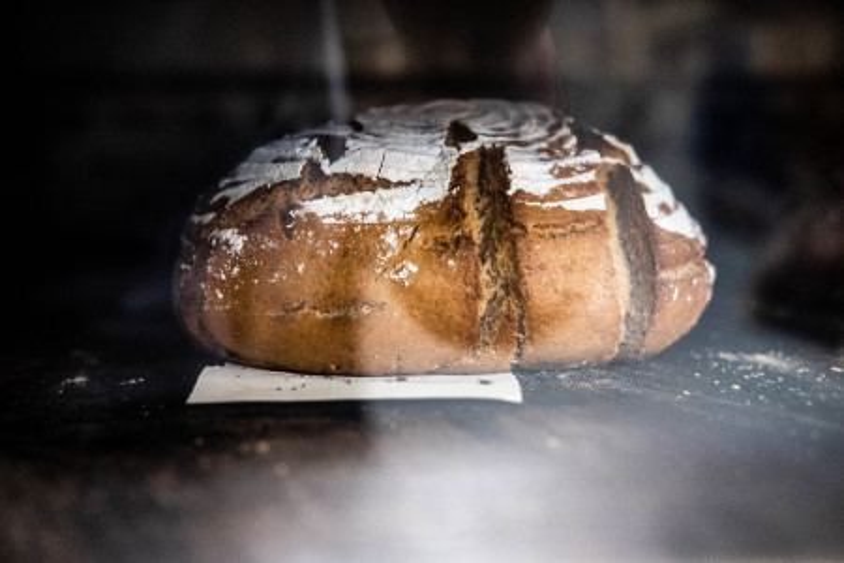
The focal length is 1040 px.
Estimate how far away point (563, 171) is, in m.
0.517
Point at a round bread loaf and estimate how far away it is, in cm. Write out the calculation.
Pixel: (441, 246)
Edge pixels: (182, 254), (704, 239)
Apparent span = √((704 - 182)² + (254 - 239)²) = 522 px
Physical span ≈ 25.5 cm
Distance = focal length · physical span / apparent span = 1040 · 25.5 / 522 = 50.8 cm
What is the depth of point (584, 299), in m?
0.503
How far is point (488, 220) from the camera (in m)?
0.510
